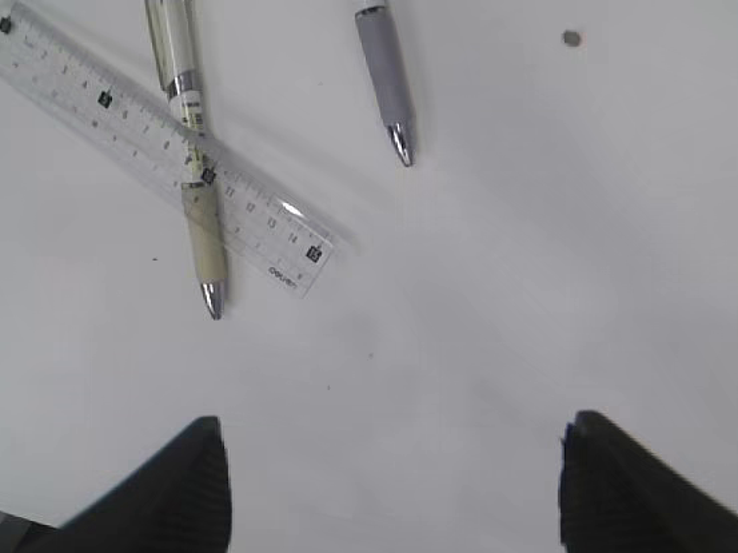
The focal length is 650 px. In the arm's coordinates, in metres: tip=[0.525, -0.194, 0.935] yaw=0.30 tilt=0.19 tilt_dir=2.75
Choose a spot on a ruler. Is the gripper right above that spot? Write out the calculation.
Ruler: pixel (271, 227)
Going straight down, the gripper lands at: (437, 250)
Error right in the picture ~ -0.062 m
Error up in the picture ~ 0.011 m
Picture right, in the arm's axes = (cos(yaw), sin(yaw)) = (cos(0.30), sin(0.30)) = (0.955, 0.296)
Picture up, in the arm's axes = (-sin(yaw), cos(yaw)) = (-0.296, 0.955)
Move = error right * picture right + error up * picture up = -0.062 * (0.955, 0.296) + 0.011 * (-0.296, 0.955) = (-0.062, -0.008) m
Target = tip + move = (0.525, -0.194) + (-0.062, -0.008) = (0.463, -0.202) m
Distance to move = sqrt((-0.062)**2 + (-0.008)**2) = 0.063 m
Lined up (within 0.02 m)? 0.063 >= 0.02, so no
